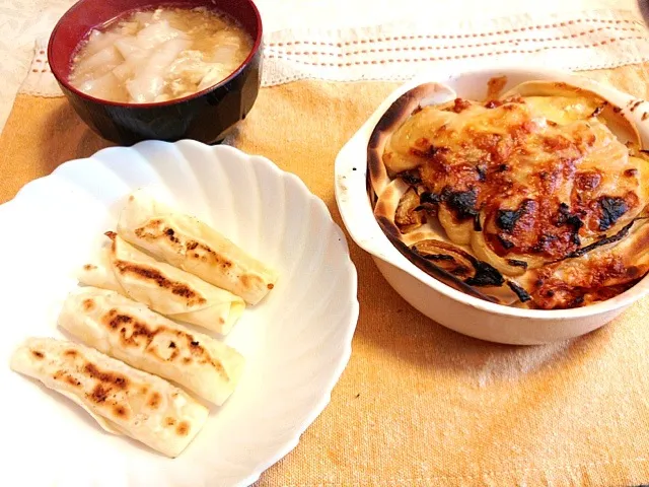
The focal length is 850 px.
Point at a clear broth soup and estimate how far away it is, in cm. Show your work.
Pixel: (158, 55)
Edge pixels: (71, 71), (249, 39)
Span in the image = sqrt((249 - 71)^2 + (71 - 39)^2) = 181 px
Physical span ≈ 10.0 cm
Depth = focal length * physical span / span in the image = 850 * 10.0 / 181 = 47.0 cm
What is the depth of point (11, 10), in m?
0.609
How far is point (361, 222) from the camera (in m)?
0.395
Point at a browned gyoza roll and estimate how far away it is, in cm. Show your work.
Pixel: (114, 393)
Edge pixels: (18, 348), (197, 433)
Span in the image = sqrt((197 - 18)^2 + (433 - 348)^2) = 198 px
Physical span ≈ 9.0 cm
Depth = focal length * physical span / span in the image = 850 * 9.0 / 198 = 38.6 cm
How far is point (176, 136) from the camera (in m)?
0.461
